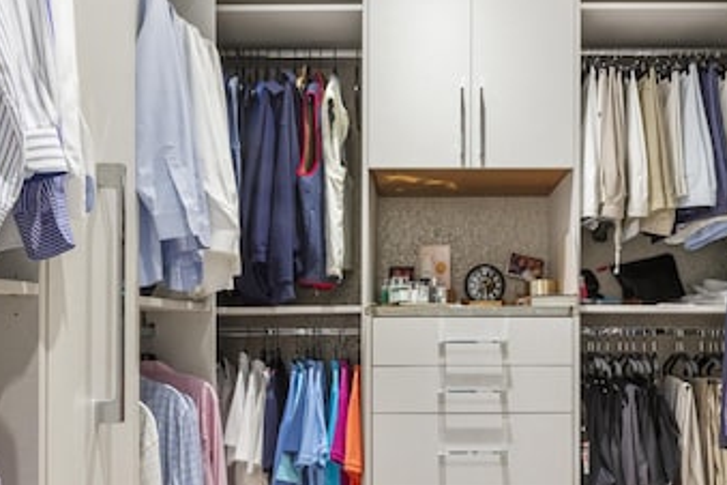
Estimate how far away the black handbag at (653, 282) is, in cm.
258.6
